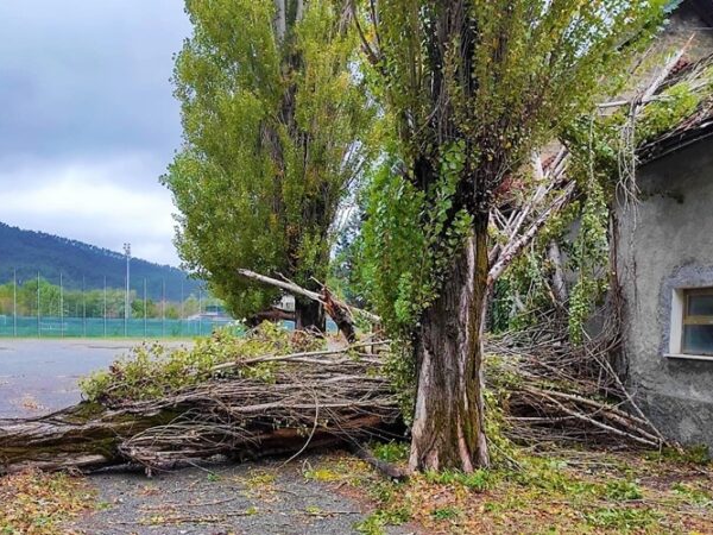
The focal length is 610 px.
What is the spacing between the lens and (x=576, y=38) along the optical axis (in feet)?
18.0

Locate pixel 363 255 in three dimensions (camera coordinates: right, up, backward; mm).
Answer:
(67, 136, -6628)

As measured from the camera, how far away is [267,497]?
532 centimetres

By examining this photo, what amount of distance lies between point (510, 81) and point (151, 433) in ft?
16.0

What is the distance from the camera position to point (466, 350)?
578cm

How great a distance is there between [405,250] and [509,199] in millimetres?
3404

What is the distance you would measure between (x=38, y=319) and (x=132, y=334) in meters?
6.60

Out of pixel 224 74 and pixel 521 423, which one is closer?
pixel 521 423

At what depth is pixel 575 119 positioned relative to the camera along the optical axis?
6448 mm

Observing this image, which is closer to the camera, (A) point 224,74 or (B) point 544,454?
(B) point 544,454

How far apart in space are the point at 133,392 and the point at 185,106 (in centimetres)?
619

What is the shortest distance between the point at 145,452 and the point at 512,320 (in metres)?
5.56

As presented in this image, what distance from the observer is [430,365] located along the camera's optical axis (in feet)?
19.2

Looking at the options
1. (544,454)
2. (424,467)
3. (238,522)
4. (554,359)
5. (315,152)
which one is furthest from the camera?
(315,152)

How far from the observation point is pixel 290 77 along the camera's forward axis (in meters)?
10.3

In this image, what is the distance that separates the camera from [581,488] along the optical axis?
5342 mm

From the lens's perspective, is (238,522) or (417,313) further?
(417,313)

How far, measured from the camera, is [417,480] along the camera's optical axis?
17.6 feet

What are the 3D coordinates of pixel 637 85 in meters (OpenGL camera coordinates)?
(3.58, 2.33, -8.00)

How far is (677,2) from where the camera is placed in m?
11.8

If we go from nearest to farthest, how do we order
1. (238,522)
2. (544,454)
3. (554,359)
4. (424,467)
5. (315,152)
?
(238,522) < (424,467) < (544,454) < (554,359) < (315,152)

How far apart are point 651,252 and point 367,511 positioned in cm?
480

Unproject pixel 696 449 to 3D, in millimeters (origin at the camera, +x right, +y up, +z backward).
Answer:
(3596, -1932, -6666)
